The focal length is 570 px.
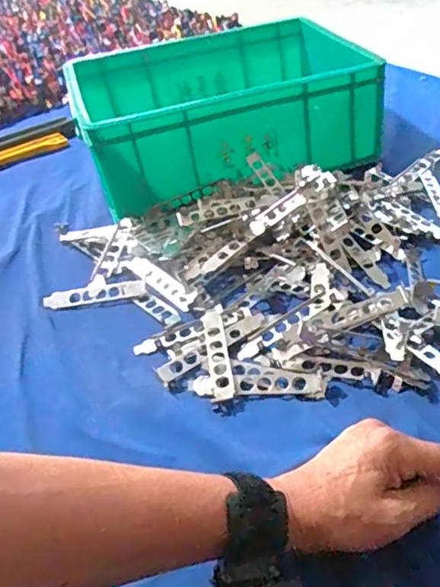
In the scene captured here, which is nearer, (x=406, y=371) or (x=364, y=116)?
(x=406, y=371)

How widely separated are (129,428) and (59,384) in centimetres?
10.5

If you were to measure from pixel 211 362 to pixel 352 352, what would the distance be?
0.132 meters

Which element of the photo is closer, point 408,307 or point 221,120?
point 408,307

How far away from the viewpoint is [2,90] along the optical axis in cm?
124.8

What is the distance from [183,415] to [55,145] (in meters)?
0.707

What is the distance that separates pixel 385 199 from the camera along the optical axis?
2.262 feet

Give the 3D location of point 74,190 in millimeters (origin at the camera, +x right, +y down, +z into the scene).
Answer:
(-220, -159, 907)

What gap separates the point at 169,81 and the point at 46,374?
1.946 feet

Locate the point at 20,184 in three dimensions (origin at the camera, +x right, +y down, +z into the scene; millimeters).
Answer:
(-319, -178, 967)

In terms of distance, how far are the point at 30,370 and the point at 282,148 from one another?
438 millimetres

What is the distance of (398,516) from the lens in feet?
1.119

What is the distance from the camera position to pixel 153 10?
177.0 cm

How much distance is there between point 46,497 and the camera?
0.290m

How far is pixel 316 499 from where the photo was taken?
1.151ft

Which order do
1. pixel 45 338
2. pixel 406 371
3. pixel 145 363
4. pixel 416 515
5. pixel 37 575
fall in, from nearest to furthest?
pixel 37 575
pixel 416 515
pixel 406 371
pixel 145 363
pixel 45 338

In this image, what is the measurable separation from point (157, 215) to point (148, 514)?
1.652 feet

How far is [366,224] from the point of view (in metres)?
0.665

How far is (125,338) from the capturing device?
23.74 inches

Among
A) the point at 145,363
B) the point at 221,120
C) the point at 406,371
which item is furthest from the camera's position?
the point at 221,120

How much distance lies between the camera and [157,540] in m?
0.314

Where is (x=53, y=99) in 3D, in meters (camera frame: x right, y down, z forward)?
(-0.347, -0.413, 1.254)

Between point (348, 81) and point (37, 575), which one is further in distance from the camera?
point (348, 81)
